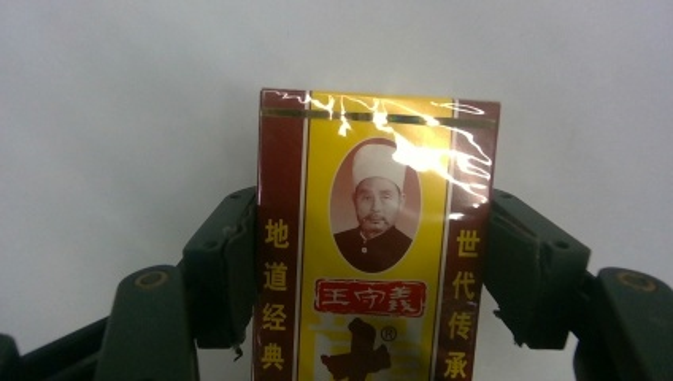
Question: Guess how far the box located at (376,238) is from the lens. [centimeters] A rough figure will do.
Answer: Roughly 8 cm from the viewpoint.

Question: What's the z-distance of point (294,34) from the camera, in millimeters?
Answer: It's about 112 mm away.

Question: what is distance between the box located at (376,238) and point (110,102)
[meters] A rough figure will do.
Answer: Looks like 0.10 m.

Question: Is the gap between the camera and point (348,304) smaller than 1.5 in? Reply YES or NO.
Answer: NO.

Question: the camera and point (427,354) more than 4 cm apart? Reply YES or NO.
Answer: YES.

